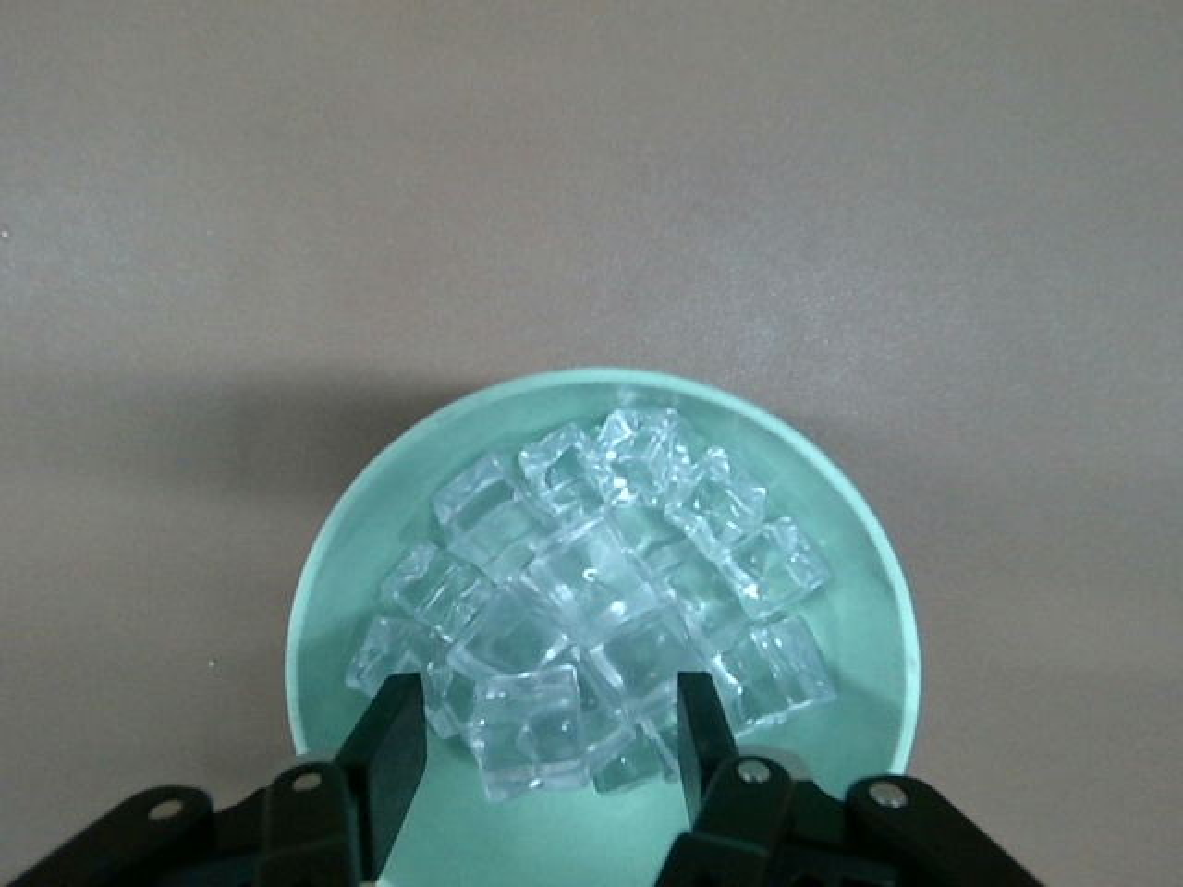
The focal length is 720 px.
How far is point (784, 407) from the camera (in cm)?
19.8
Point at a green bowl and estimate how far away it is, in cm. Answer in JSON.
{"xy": [577, 839], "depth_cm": 17.7}
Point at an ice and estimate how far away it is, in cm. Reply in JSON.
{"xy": [524, 738], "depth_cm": 17.4}
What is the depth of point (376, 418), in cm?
20.1
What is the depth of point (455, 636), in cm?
17.4
